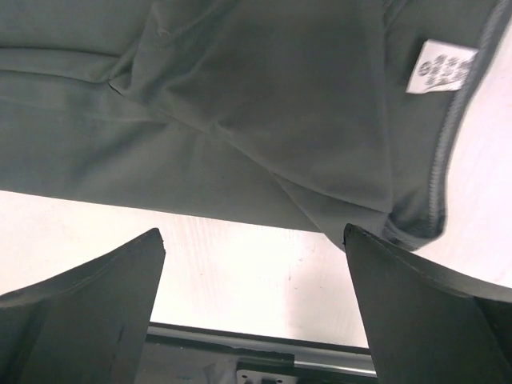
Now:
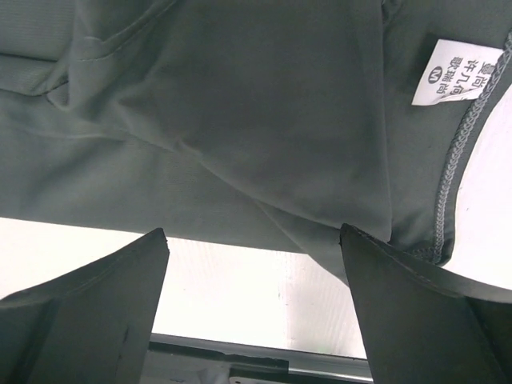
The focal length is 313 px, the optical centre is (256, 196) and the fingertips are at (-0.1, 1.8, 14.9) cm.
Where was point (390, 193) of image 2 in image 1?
[390, 173]
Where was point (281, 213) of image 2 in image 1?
[298, 188]
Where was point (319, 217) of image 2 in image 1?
[331, 192]
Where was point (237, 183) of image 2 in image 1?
[262, 160]
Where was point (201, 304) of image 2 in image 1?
[214, 290]
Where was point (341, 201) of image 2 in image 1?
[350, 177]
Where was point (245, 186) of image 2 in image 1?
[268, 162]
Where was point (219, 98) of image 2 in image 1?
[251, 88]
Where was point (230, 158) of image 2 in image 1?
[257, 139]
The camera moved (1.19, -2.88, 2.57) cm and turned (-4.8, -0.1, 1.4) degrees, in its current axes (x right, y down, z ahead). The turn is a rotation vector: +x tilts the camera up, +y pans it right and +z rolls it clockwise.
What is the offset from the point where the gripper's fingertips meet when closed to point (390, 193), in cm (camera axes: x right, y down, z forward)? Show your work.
Match in image 1: (390, 173)
Lens distortion: small
With the camera's turn undone = (390, 173) rotated by (4.8, 0.1, -1.4) degrees = (391, 143)
Parallax in y = 143 - 193 = -50 px
Pixels from centre = 143 - 196 = -53 px
Depth = (focal length × move down - pixels from centre × move ahead) / parallax = (313 × (-2.88) - (-53) × 2.57) / (-50) = (-901.44 - (-136.21)) / (-50) = -765.23 / (-50) = 15.3 cm
Right of the camera = (x - centre x) × depth / focal length = (390 - 256) × 15.3 / 313 = 6.6 cm
Down from the camera = (y - centre y) × depth / focal length = (193 - 196) × 15.3 / 313 = -0.1 cm
From the fingertips = (right, down, depth) - fingertips = (6.6, -0.1, 15.3) - (-0.1, 1.8, 14.9) = (6.7, -1.9, 0.4) cm
Would the fingertips close on that exact spot? no
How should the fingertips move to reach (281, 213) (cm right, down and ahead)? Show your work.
Match in image 1: (298, 188)
Lens distortion: small
With the camera's turn undone = (298, 188) rotated by (4.8, 0.1, -1.4) degrees = (298, 161)
Parallax in y = 161 - 213 = -52 px
Pixels from centre = 161 - 196 = -35 px
Depth = (focal length × move down - pixels from centre × move ahead) / parallax = (313 × (-2.88) - (-35) × 2.57) / (-52) = (-901.44 - (-89.95)) / (-52) = -811.49 / (-52) = 15.6 cm
Right of the camera = (x - centre x) × depth / focal length = (281 - 256) × 15.6 / 313 = 1.2 cm
Down from the camera = (y - centre y) × depth / focal length = (213 - 196) × 15.6 / 313 = 0.8 cm
From the fingertips = (right, down, depth) - fingertips = (1.2, 0.8, 15.6) - (-0.1, 1.8, 14.9) = (1.3, -1.0, 0.7) cm
Would the fingertips close on that exact spot? maybe
